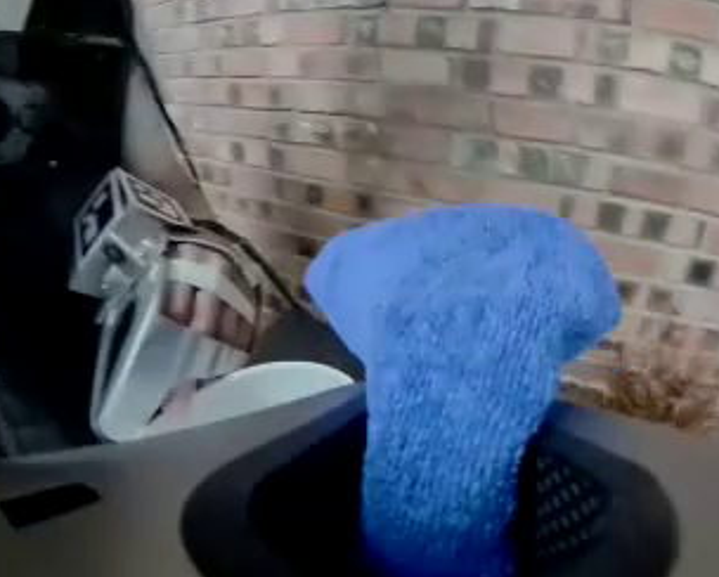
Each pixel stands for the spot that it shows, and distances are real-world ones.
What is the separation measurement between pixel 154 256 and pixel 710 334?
2.534ft

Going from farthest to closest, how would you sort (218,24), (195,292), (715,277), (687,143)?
(218,24)
(715,277)
(687,143)
(195,292)

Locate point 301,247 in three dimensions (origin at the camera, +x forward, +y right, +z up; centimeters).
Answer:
(77.9, -12.7, 8.8)

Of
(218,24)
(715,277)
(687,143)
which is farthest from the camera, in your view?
(218,24)

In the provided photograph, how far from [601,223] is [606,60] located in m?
0.246

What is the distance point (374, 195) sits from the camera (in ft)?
2.053

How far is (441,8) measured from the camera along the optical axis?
0.412 m

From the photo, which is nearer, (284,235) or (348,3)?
(348,3)

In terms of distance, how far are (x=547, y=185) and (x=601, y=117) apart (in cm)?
13.2

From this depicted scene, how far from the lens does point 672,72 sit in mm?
302

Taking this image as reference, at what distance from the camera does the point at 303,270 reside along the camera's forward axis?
31.90 inches

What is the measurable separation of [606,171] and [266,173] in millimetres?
648

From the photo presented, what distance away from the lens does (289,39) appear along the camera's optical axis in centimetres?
55.4

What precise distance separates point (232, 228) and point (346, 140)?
1.344 ft

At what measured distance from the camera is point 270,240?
817 millimetres

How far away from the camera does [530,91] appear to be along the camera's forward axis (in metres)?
0.414

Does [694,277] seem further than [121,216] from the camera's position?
Yes

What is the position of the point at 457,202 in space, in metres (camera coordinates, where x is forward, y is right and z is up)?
(0.556, 0.160, 0.140)

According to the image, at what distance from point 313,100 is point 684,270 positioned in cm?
70.8

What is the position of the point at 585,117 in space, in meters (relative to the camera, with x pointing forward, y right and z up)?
(0.394, 0.315, 0.234)

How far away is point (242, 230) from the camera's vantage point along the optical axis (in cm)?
85.3

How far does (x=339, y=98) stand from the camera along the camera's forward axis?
1.858 ft
